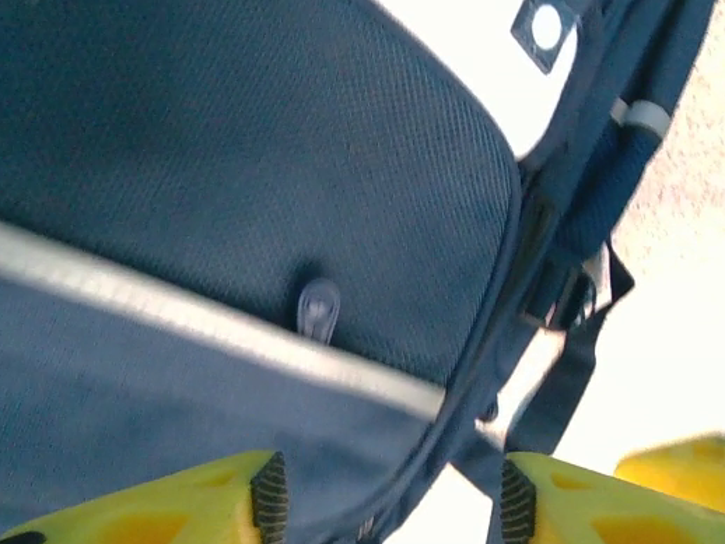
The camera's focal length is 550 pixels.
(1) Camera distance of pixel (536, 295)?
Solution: Maybe 24 cm.
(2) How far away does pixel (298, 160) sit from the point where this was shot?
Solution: Roughly 15 cm from the viewpoint.
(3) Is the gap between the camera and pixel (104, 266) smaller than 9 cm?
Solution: No
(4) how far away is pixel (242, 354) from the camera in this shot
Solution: 15 cm, roughly.
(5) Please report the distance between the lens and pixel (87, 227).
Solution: It's roughly 13 cm from the lens.
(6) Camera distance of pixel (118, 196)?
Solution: Around 14 cm.
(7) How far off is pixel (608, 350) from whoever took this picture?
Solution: 32 cm from the camera.
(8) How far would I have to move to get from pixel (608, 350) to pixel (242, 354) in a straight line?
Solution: Roughly 24 cm in a straight line.
